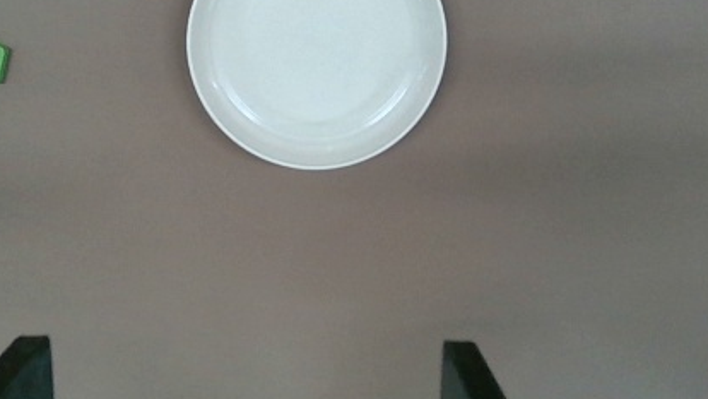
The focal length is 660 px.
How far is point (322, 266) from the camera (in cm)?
58.7
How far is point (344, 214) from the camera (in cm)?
57.3
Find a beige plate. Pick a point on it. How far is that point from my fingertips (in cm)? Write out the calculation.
Where the fingertips would meet: pixel (253, 355), depth ≈ 16.4 cm
Beige plate: pixel (317, 40), depth ≈ 52.4 cm
Forward = object depth - fingertip depth = 52.4 - 16.4 = 36.0 cm
Right of the fingertips ≈ 2.7 cm
Down from the fingertips ≈ -11.8 cm
Distance = sqrt(forward^2 + right^2 + down^2) = sqrt(36.0^2 + 2.7^2 + (-11.8)^2) = 38.0 cm
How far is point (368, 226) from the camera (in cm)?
57.6
